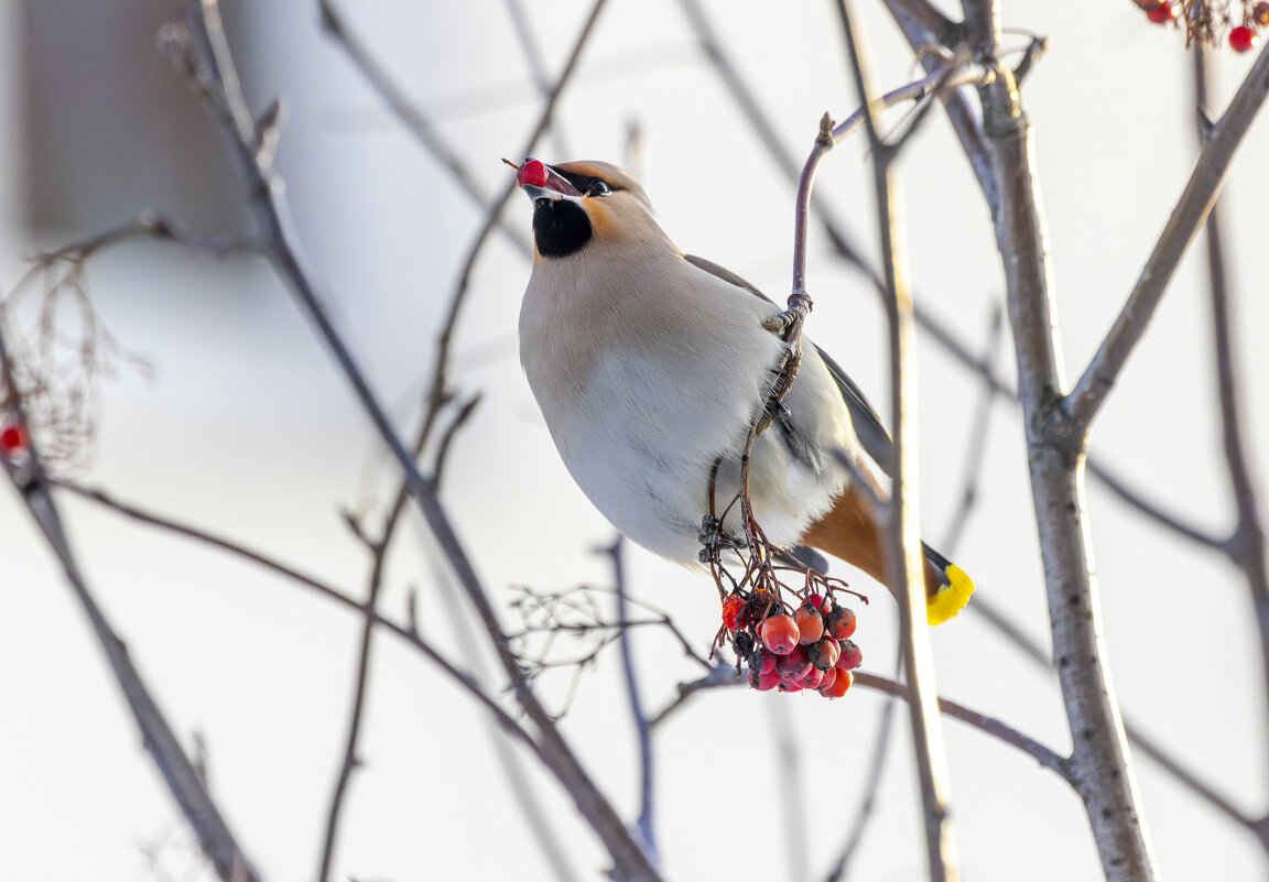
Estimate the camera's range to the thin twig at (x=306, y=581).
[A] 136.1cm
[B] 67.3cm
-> [B] 67.3cm
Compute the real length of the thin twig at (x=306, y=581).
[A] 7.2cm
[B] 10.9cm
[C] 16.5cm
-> [C] 16.5cm
